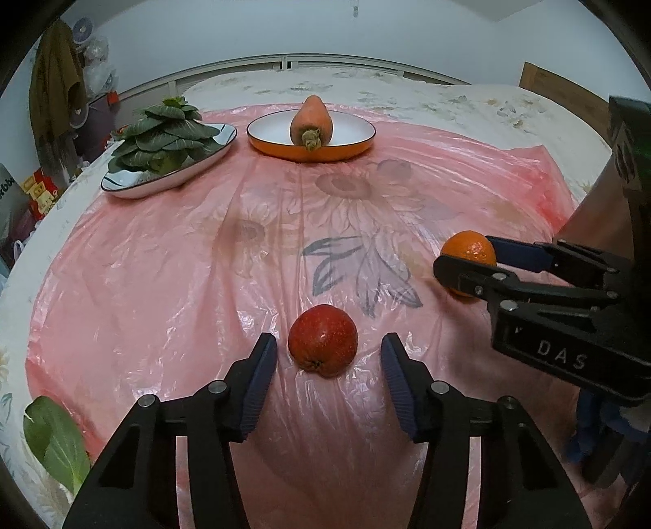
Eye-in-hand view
Prompt: Estimate the distance between the camera and the red apple at (322,346). [cm] No need to be exact. Say it as you would aloud.
Response: Eleven centimetres.

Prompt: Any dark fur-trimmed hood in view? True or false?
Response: False.

Prompt: What's the depth to the pink plastic sheet at (163,277) in cm? No need to be exact. Say it as you would aloud.
Response: Thirteen centimetres.

